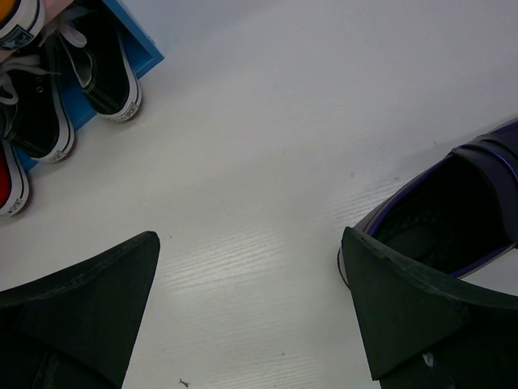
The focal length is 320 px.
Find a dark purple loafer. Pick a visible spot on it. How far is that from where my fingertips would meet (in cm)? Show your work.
Where the fingertips would meet: at (249, 238), depth ≈ 14.9 cm
Dark purple loafer: at (450, 220), depth ≈ 29.1 cm
Forward = object depth - fingertip depth = 29.1 - 14.9 = 14.2 cm
Right of the fingertips ≈ 17.9 cm
Down from the fingertips ≈ 0.3 cm
Straight-line distance = √(forward² + right² + down²) = √(14.2² + 17.9² + 0.3²) = 22.9 cm
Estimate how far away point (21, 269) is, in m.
0.429
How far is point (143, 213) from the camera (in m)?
0.403
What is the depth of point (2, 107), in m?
0.388
